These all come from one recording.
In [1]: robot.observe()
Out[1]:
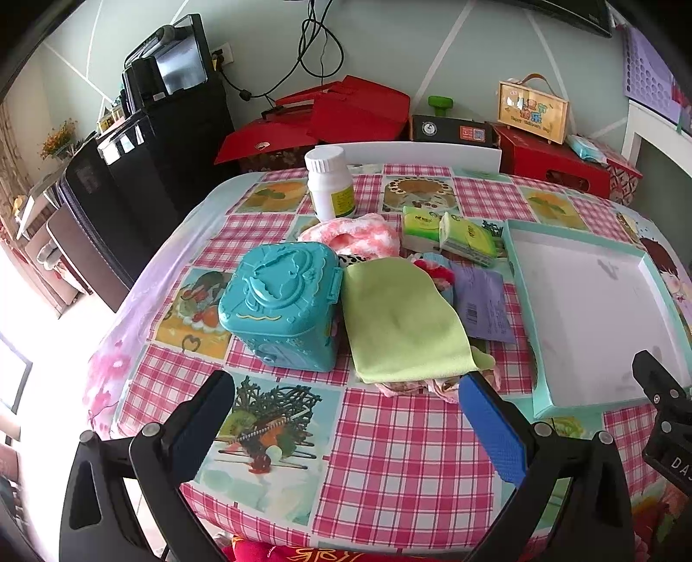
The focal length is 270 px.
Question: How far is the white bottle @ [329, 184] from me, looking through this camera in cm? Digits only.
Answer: 30.3

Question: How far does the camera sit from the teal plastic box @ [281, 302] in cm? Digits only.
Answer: 16.1

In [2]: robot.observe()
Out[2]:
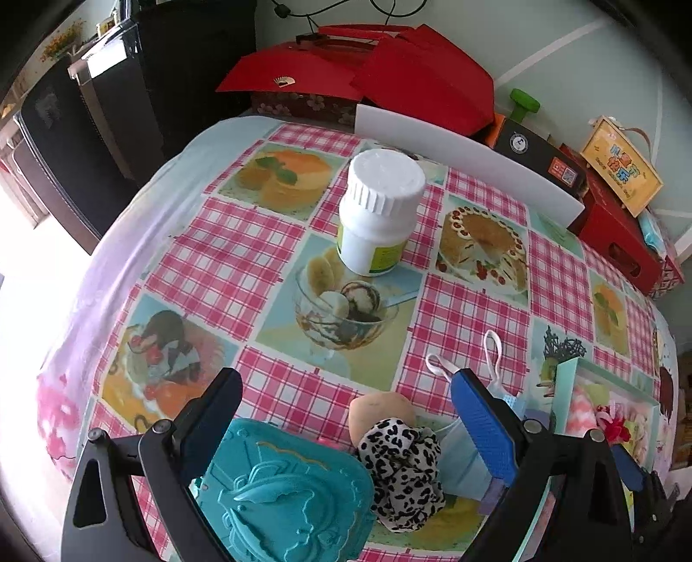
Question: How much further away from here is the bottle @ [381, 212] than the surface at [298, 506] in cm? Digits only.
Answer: 7.1

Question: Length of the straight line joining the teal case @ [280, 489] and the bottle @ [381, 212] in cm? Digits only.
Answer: 15.6

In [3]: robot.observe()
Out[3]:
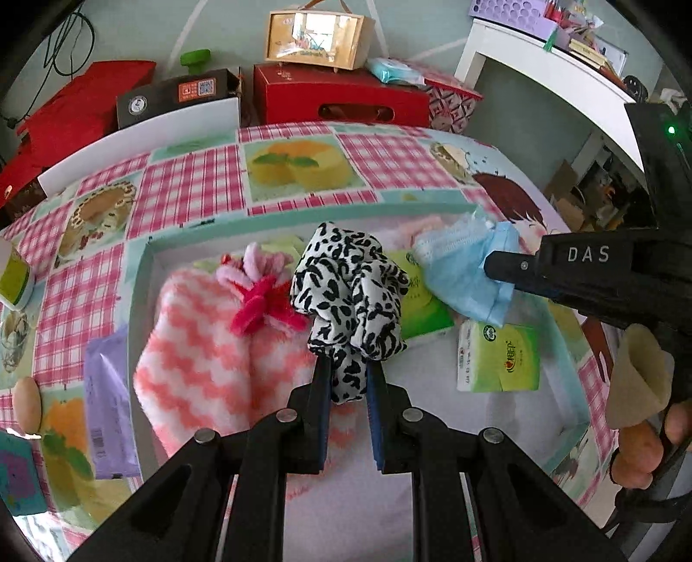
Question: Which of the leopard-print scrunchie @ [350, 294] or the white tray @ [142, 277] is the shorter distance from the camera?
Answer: leopard-print scrunchie

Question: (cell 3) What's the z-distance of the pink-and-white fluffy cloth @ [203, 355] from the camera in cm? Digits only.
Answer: 11.2

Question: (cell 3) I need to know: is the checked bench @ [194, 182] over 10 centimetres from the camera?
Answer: yes

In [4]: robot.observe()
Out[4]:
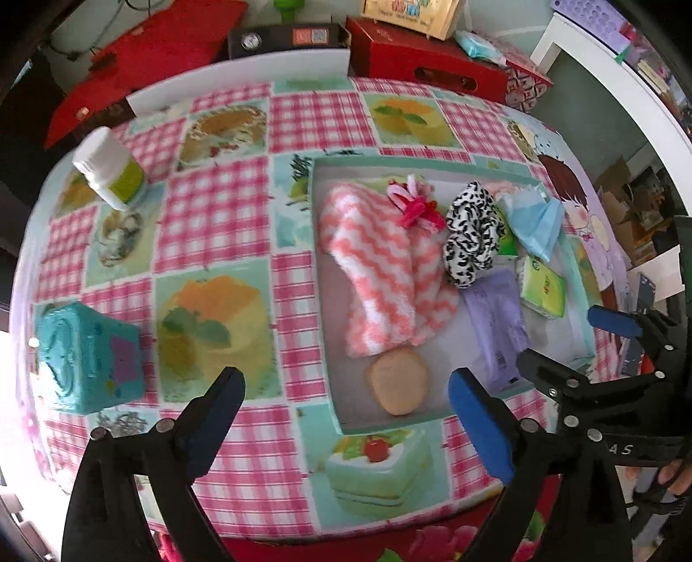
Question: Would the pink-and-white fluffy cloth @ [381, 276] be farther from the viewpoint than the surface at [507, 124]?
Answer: no

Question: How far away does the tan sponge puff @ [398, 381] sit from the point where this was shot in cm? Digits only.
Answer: 18.4

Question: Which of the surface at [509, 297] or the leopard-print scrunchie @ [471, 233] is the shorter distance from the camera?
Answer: leopard-print scrunchie @ [471, 233]

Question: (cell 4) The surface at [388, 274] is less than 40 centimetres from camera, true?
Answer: yes

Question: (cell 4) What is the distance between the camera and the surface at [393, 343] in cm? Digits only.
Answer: 17.9

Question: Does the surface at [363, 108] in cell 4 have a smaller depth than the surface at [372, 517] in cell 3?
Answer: no

